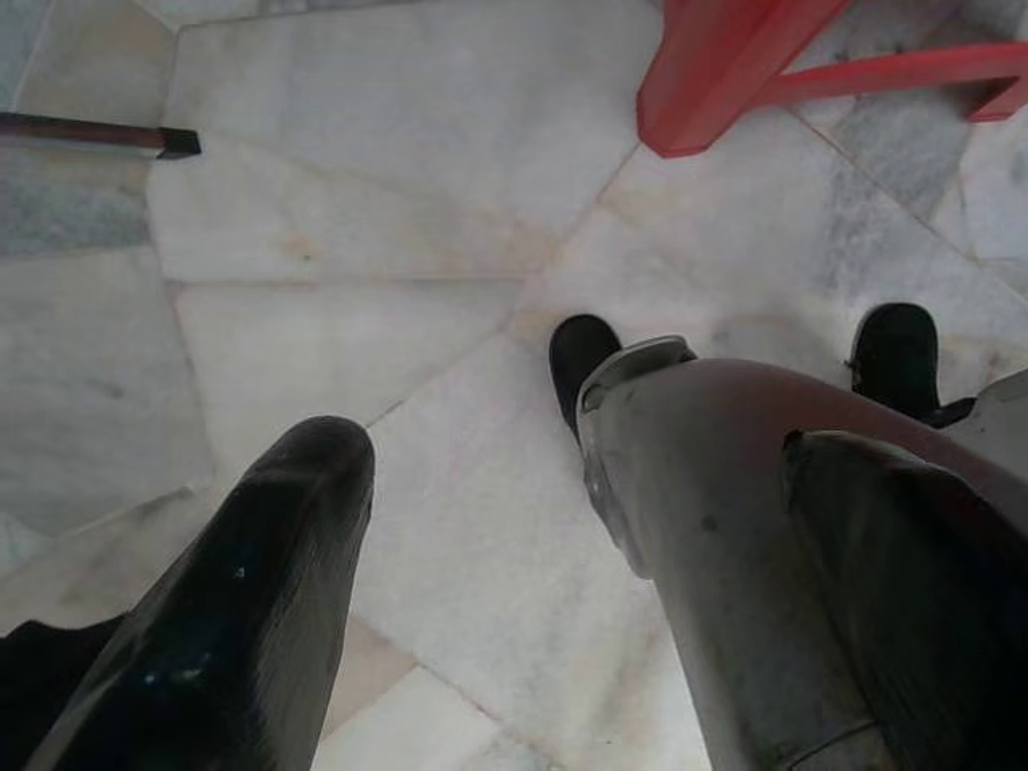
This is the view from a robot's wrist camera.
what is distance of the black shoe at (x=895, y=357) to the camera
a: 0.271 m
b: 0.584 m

b: 0.584 m

